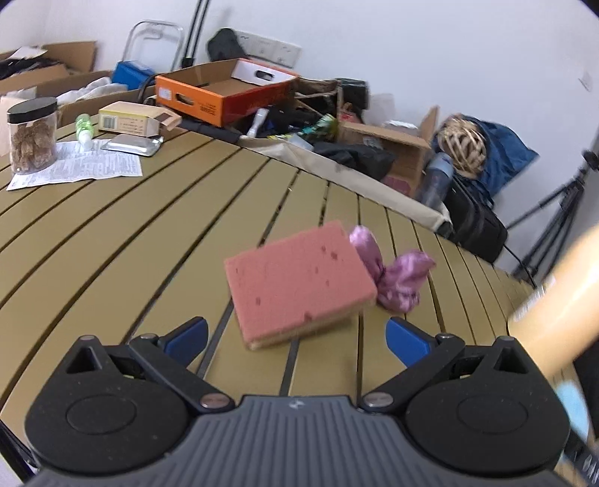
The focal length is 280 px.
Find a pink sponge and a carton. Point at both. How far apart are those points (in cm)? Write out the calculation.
Pink sponge: at (300, 281), depth: about 20.4 cm
Carton: at (135, 119), depth: about 38.8 cm
Gap in the image plane: about 38.0 cm
Depth gap = 38.8 - 20.4 = 18.4 cm
Straight-line distance = sqrt(gap in the image plane^2 + depth gap^2) = sqrt(38.0^2 + 18.4^2) = 42.2 cm
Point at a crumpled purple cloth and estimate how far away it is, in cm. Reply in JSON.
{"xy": [397, 277], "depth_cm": 26.6}
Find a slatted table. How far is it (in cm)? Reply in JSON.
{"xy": [112, 240], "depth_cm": 23.2}
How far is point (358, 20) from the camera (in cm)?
72.3
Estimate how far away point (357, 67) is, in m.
0.831
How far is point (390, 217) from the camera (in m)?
0.500
